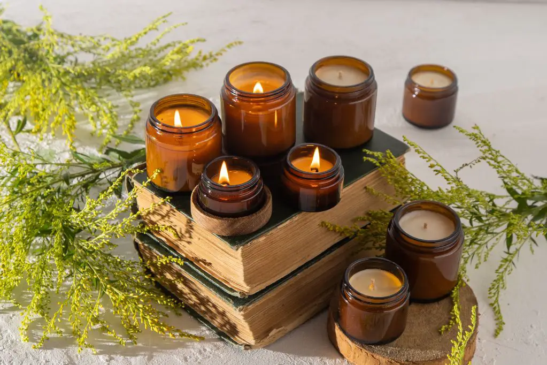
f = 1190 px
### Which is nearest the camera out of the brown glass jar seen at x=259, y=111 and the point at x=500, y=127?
brown glass jar seen at x=259, y=111

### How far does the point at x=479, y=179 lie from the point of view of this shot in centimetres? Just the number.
120.5

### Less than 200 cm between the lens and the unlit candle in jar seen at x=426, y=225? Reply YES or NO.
YES

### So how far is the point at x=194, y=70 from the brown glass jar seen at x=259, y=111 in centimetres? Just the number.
38.8

